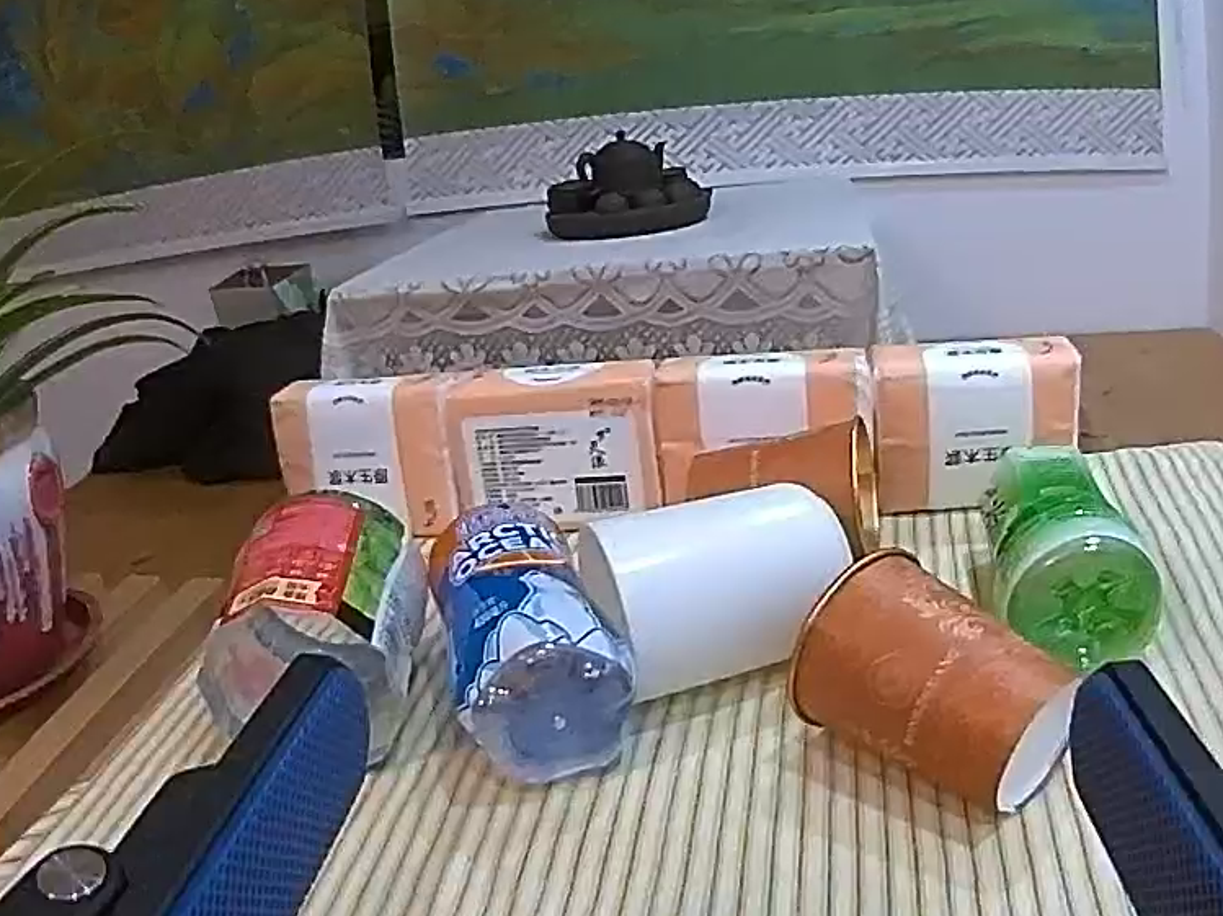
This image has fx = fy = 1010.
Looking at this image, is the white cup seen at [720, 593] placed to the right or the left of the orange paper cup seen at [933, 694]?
left

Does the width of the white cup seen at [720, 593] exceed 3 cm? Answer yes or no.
yes

